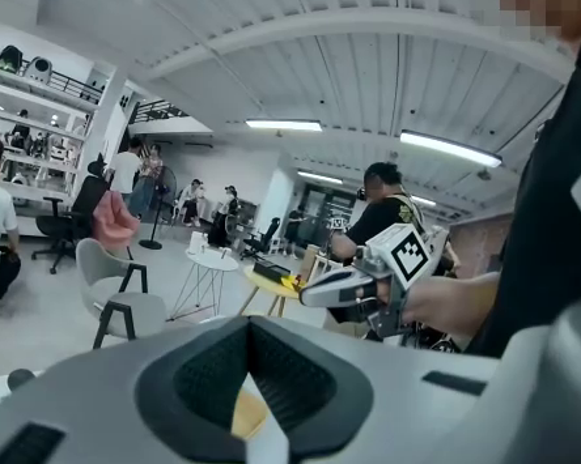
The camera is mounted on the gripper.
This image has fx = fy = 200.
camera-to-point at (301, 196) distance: 5.35 m
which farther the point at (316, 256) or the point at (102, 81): The point at (102, 81)
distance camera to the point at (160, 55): 1.74 m
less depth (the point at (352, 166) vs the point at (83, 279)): The point at (83, 279)
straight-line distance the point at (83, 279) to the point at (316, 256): 3.15 m
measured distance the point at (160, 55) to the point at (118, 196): 2.14 m
